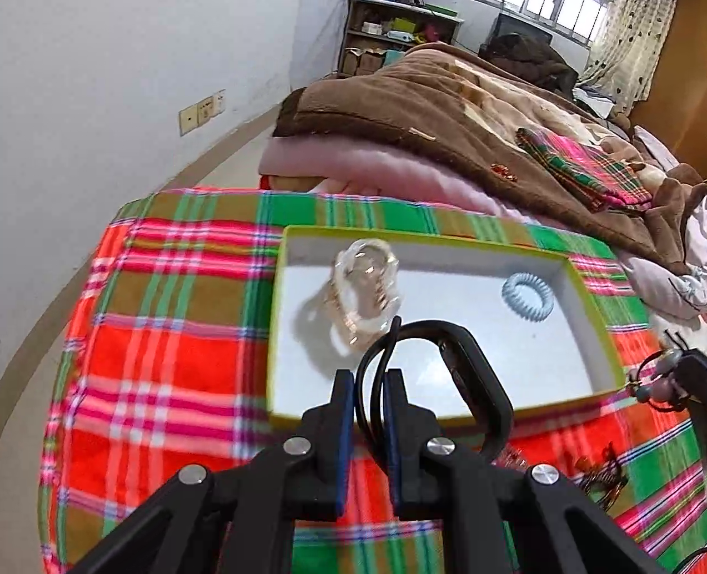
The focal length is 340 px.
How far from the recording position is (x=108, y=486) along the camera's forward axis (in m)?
0.138

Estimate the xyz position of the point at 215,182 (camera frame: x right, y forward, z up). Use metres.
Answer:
(-0.516, 1.162, 0.390)

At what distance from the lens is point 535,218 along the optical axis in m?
0.483

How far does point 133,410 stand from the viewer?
173 millimetres

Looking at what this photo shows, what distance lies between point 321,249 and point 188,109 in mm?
1001

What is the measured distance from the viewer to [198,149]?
107.7 cm

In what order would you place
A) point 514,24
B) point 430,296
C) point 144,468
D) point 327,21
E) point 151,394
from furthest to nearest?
point 514,24, point 327,21, point 430,296, point 151,394, point 144,468

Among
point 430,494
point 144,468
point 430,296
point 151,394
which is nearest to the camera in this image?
point 430,494

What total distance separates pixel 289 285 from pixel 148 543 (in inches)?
8.83

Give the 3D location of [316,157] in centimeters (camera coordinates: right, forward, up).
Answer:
(-5.5, 46.8, 18.7)

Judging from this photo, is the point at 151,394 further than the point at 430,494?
Yes

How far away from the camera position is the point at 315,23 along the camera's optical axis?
141.8cm

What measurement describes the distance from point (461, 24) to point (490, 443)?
105.57 inches

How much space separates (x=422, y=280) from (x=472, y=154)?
0.343 m

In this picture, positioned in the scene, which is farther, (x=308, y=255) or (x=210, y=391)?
(x=308, y=255)

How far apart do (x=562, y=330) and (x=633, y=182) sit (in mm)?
804

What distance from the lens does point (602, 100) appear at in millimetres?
1664

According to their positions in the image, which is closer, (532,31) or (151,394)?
(151,394)

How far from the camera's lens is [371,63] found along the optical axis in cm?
189.5

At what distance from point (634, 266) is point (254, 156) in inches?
53.34

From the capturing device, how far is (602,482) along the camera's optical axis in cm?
17.8

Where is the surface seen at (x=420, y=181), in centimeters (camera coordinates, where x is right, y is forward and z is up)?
(9.3, 45.8, 14.8)

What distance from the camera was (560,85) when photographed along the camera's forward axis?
5.493 feet
